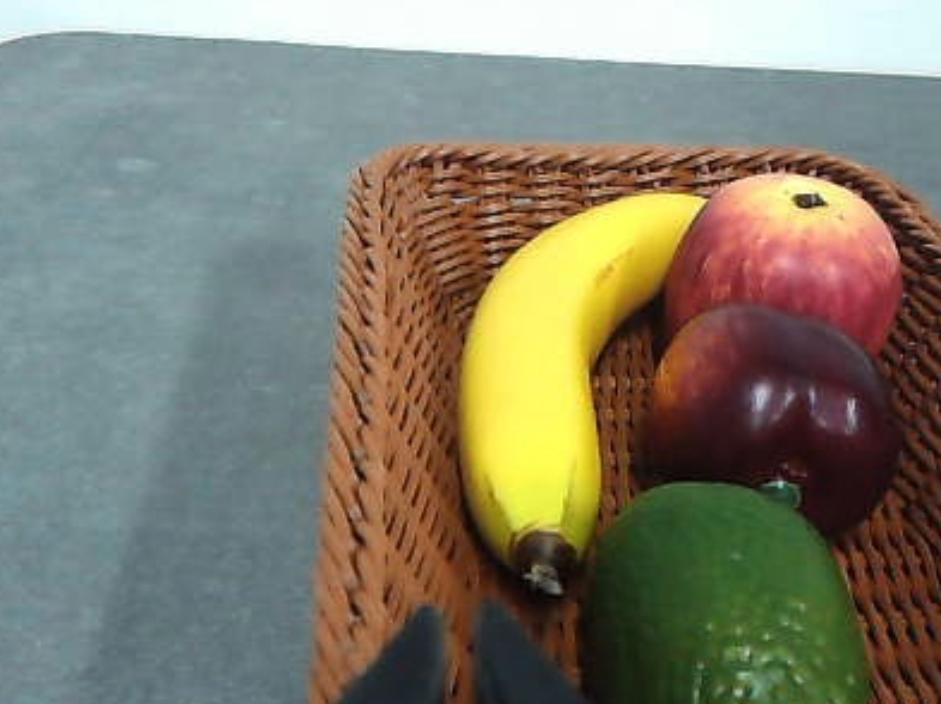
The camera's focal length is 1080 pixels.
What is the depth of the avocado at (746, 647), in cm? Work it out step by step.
True span ≈ 5.4 cm
Opposite edges: (583, 647), (865, 647)
Span in pixels = 865 - 583 = 282 px
Depth = focal length · true span / span in pixels = 1080 · 5.4 / 282 = 20.7 cm
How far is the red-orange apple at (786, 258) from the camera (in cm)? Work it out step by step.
True span ≈ 6.5 cm
Opposite edges: (679, 248), (901, 270)
Span in pixels = √((901 - 679)² + (270 - 248)²) = 223 px
Depth = focal length · true span / span in pixels = 1080 · 6.5 / 223 = 31.5 cm
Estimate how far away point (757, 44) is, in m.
0.712
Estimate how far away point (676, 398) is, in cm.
28.5
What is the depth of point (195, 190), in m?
0.504
